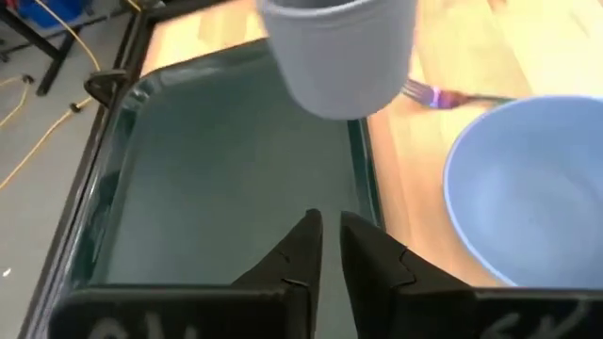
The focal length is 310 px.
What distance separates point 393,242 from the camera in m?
0.077

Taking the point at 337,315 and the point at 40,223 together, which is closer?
the point at 337,315

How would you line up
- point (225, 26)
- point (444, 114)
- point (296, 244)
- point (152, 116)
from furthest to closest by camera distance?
point (225, 26) > point (152, 116) > point (444, 114) > point (296, 244)

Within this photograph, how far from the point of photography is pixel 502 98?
301mm

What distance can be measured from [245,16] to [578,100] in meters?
0.459

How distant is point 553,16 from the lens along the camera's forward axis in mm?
324

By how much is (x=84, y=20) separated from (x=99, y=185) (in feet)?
10.538

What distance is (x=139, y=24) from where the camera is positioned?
564 mm

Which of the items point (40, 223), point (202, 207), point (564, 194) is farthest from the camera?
point (40, 223)

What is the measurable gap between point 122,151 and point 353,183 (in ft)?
1.081

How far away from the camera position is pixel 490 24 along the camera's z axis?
13.58 inches

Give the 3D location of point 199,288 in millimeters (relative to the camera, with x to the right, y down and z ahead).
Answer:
(-13, 14, 36)

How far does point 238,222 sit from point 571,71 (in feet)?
1.199

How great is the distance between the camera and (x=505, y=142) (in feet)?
0.807

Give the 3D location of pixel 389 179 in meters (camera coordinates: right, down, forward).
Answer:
(0.086, 0.006, 0.307)

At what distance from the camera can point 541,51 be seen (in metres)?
0.311

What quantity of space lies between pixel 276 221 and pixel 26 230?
2.232 metres

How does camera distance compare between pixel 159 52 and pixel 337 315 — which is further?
pixel 159 52

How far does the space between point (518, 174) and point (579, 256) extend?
0.073m

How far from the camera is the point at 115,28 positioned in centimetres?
261.4

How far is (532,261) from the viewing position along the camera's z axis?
0.232 m

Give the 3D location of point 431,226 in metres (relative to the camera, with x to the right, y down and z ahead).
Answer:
(0.117, 0.049, 0.280)

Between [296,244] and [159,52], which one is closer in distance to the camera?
[296,244]
